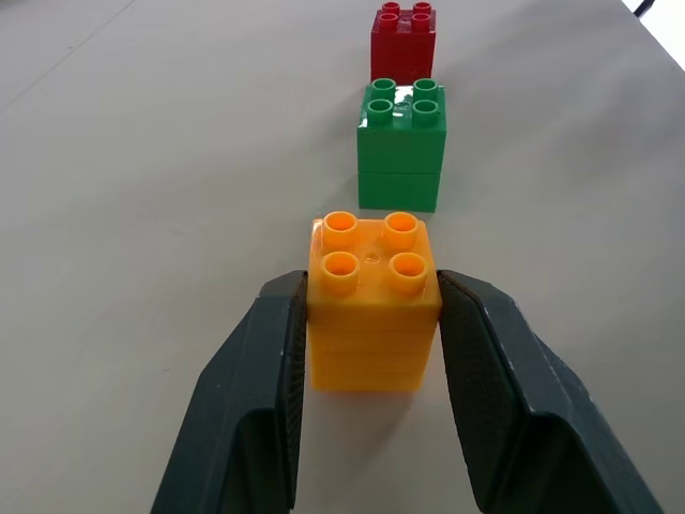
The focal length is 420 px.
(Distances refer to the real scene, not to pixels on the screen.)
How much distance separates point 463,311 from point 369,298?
0.071 ft

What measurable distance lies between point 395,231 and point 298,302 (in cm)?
3.1

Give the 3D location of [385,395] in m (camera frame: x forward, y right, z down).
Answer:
(0.110, 0.011, 0.036)

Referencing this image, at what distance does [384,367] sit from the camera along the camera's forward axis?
115mm

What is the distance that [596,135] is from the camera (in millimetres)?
194

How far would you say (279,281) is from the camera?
0.304ft

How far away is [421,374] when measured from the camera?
0.365 ft

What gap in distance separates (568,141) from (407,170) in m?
0.09

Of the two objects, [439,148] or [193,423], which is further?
[439,148]

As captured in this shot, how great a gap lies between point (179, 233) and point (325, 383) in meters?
0.10

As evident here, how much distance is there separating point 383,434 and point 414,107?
0.11 m

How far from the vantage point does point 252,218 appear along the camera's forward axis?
0.579ft

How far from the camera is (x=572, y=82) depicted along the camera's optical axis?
22.7cm

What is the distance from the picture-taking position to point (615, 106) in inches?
8.26

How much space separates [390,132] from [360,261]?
0.209 ft

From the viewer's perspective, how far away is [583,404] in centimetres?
6.1

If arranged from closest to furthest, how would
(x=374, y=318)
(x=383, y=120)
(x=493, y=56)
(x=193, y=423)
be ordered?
1. (x=193, y=423)
2. (x=374, y=318)
3. (x=383, y=120)
4. (x=493, y=56)

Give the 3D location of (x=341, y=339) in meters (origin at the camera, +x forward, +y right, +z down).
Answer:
(0.105, 0.000, 0.020)

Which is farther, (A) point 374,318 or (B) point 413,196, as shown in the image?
(B) point 413,196

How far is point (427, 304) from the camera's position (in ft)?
0.31

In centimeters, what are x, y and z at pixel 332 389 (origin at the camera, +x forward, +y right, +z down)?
(11.0, -0.3, 3.4)

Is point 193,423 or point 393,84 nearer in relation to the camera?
point 193,423

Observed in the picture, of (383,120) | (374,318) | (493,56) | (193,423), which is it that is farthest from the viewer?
(493,56)
